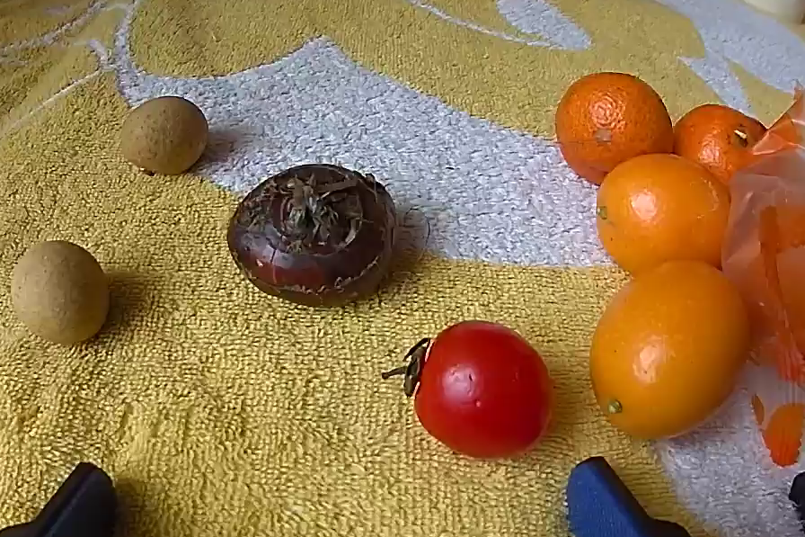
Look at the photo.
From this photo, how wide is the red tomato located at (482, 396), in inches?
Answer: Close to 1.1 in.
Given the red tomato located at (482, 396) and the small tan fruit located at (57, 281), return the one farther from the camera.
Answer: The small tan fruit is the more distant one.
